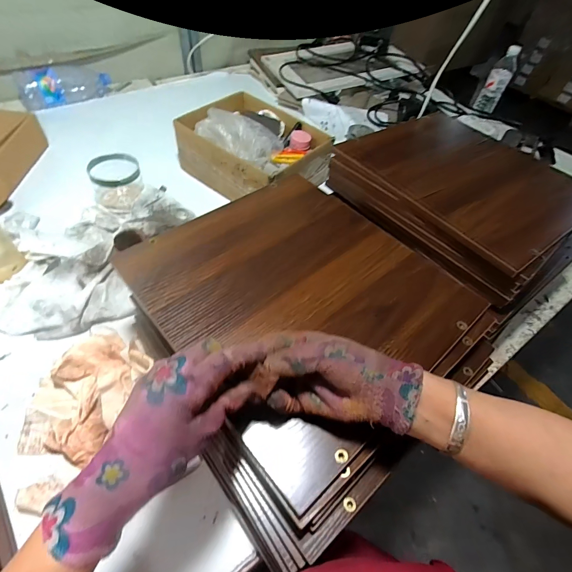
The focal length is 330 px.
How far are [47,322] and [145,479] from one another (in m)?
0.466

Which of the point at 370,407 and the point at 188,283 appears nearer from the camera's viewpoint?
the point at 370,407

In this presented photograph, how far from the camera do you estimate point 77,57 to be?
1056mm

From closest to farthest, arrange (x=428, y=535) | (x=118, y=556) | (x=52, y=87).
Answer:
(x=118, y=556) → (x=52, y=87) → (x=428, y=535)

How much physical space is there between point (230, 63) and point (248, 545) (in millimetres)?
1573

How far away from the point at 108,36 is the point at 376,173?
108.7cm

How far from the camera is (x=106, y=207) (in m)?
0.750

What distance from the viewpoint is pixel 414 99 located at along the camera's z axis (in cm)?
116.2

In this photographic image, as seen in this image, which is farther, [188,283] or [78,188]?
[78,188]

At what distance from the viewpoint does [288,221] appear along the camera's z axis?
0.501m

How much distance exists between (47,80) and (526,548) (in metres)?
1.989

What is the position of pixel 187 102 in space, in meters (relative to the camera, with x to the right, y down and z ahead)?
(-0.353, -0.657, 1.178)

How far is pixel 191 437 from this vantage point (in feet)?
0.774

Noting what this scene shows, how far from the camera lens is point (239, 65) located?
1.354 metres

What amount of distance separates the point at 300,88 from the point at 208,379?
119.5 cm

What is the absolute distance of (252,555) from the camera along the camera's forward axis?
1.319ft

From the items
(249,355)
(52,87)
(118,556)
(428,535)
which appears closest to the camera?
(249,355)

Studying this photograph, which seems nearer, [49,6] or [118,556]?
[118,556]

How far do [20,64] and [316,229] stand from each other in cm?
112.6

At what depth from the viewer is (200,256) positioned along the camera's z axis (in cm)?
44.8

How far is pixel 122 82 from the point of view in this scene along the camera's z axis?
1.160m

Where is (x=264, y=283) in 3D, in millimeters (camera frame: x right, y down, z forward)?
(-28, -3, 429)

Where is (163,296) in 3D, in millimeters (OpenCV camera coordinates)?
(-151, 13, 406)
